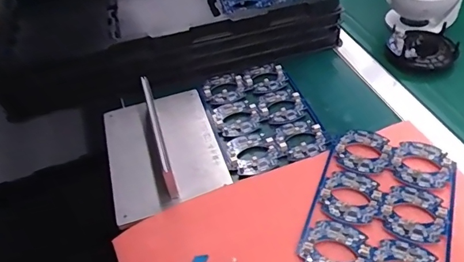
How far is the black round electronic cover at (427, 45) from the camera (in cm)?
64.1
